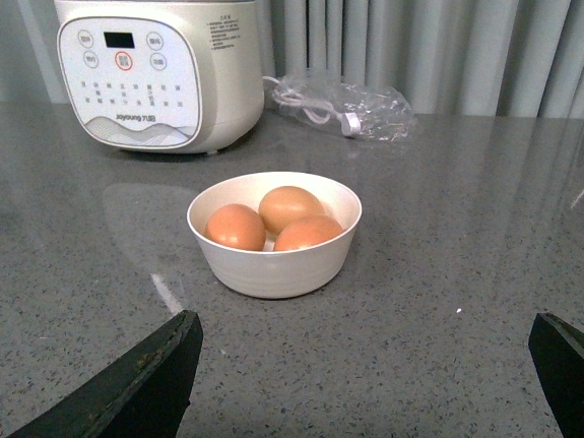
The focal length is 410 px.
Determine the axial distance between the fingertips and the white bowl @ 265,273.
12.3 cm.
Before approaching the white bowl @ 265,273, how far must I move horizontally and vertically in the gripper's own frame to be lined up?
4.5 cm left, 7.4 cm down.
